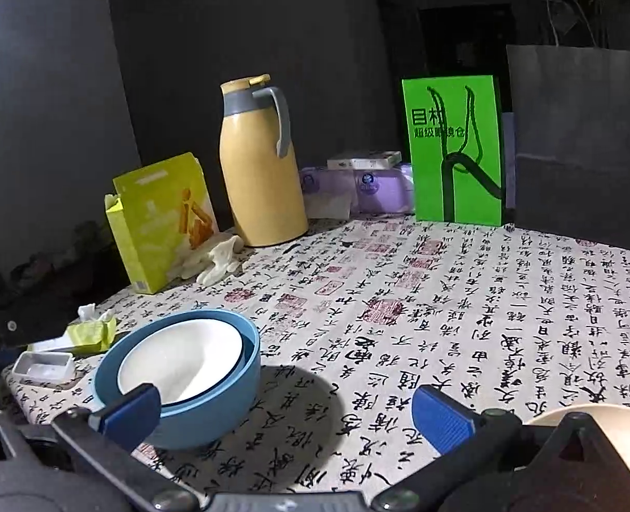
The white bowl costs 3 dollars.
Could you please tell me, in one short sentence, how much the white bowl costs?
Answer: The white bowl costs 3 dollars.
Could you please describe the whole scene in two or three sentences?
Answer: A table covered with a cloth printed with Chinese characters holds a yellow jug with a grey handle, a bright green bag, a yellow box and some purple packages. Nearer the camera, a white bowl sits inside a blue one on the left, and part of a pale bowl shows at the right edge. Two dark gripper fingers with blue pads reach in from the bottom, and the background is dark.
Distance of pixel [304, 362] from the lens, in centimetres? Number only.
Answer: 38.6
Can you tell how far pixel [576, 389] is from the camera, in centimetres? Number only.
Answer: 27.7
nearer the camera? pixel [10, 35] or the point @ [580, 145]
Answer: point @ [580, 145]
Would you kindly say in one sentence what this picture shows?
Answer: It shows a robot gripper in front of a cloth-covered table with bowls, a jug, a bag, a box and other household items.
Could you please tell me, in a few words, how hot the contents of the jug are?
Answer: Sorry, I can't tell from a photo.
